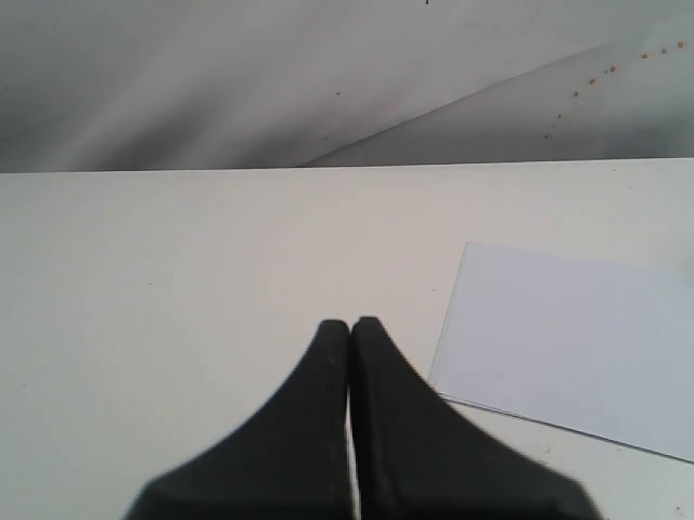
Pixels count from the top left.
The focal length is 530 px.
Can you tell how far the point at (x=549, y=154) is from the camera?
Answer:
roughly 91.5 centimeters
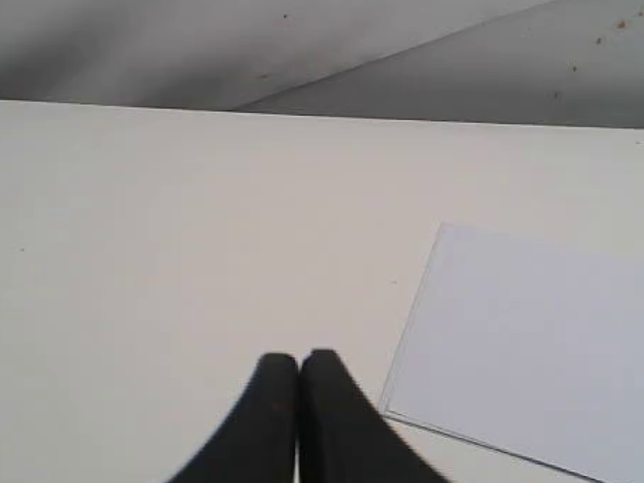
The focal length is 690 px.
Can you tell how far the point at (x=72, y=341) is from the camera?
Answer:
roughly 42.3 centimeters
